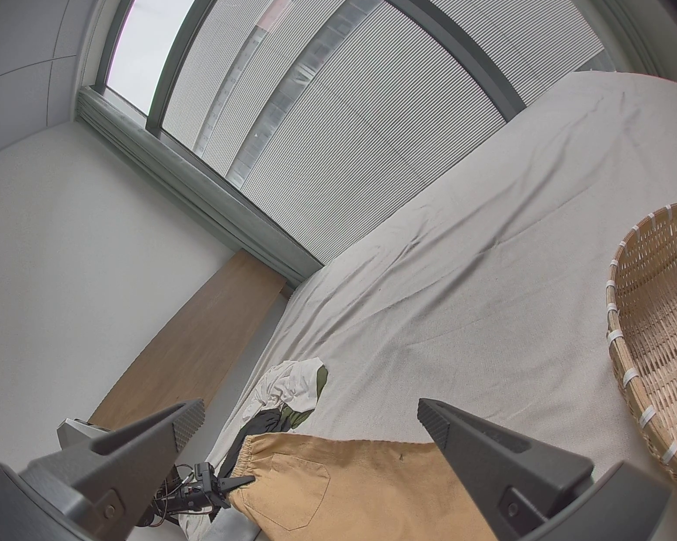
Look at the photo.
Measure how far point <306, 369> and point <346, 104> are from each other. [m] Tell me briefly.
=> Estimated: 1.154 m.
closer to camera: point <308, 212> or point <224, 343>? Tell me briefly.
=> Point <224, 343>, I think.
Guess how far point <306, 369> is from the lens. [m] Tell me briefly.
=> The depth is 0.576 m.
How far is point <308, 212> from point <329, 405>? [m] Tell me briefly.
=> Around 1.108 m, point to point.
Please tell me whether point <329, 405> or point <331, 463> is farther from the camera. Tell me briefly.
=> Point <329, 405> is further.
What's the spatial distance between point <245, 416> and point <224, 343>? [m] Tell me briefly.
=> About 0.540 m.
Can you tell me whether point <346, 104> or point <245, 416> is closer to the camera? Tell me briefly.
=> It's point <245, 416>.
